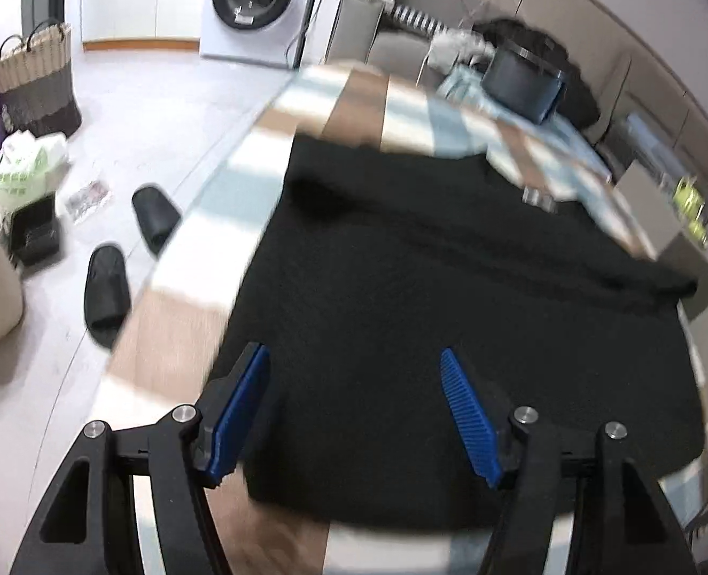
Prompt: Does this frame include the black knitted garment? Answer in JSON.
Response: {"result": true}

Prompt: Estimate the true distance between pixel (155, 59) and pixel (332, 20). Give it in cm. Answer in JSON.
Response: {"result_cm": 127.5}

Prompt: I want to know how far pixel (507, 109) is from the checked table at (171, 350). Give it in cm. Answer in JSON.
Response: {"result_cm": 146.3}

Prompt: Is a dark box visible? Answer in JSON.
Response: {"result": true}

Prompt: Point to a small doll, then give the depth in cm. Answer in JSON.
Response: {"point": null, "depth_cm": null}

